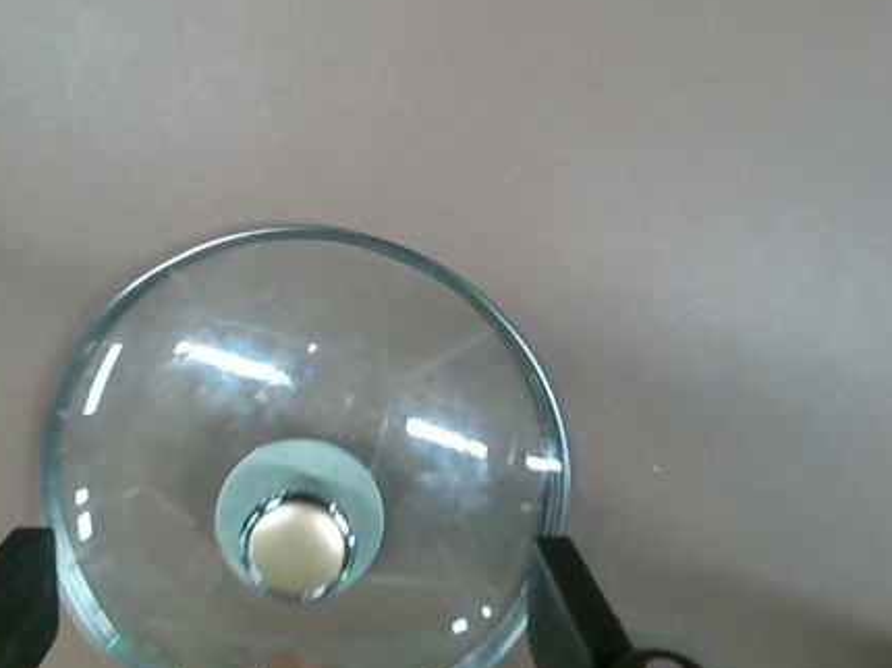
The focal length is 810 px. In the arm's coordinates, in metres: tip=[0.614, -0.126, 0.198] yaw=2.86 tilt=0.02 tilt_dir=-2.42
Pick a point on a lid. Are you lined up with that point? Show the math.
Lid: pixel (297, 370)
Going straight down, the gripper lands at: (318, 380)
Gap right in the picture ≈ -0.010 m
Gap up in the picture ≈ 0.005 m
Picture right, in the arm's axes = (cos(yaw), sin(yaw)) = (cos(2.86), sin(2.86)) = (-0.961, 0.278)
Picture up, in the arm's axes = (-sin(yaw), cos(yaw)) = (-0.278, -0.961)
Move = gap right × picture right + gap up × picture up = -0.010 × (-0.961, 0.278) + 0.005 × (-0.278, -0.961) = (0.008, -0.008) m
Goal = tip + move = (0.614, -0.126) + (0.008, -0.008) = (0.622, -0.134) m
Length of the move = √(0.008² + (-0.008)²) = 0.011 m
Lined up (within 0.02 m)? 0.011 < 0.02, so yes
